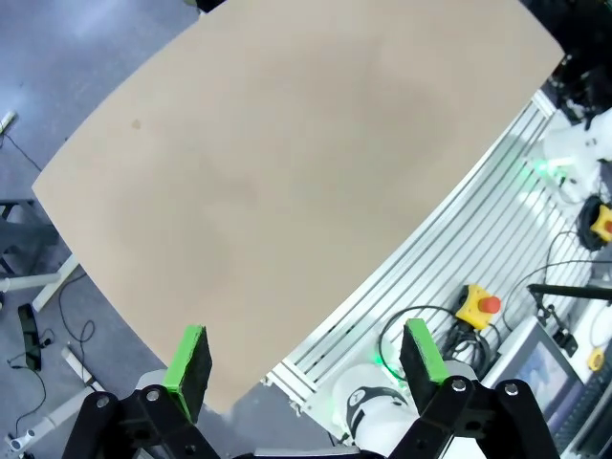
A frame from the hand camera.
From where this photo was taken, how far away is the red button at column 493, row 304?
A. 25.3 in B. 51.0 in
A. 25.3 in
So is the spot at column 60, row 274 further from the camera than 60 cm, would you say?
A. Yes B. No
A. Yes
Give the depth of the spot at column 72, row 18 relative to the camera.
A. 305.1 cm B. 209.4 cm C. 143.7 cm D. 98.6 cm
C. 143.7 cm
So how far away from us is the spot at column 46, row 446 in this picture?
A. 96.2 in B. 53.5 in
B. 53.5 in
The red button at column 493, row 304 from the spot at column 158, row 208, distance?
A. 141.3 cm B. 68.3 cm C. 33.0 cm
B. 68.3 cm
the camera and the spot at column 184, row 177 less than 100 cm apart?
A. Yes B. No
A. Yes
